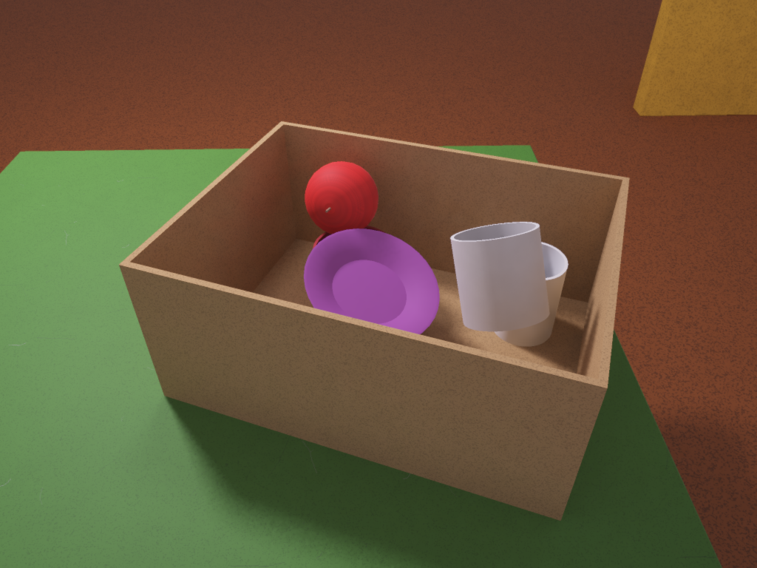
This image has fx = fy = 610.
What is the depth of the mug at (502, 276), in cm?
52.7
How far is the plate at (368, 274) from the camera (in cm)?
63.3
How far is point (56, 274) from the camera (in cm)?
78.5
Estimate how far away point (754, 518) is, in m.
1.19
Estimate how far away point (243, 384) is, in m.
0.56
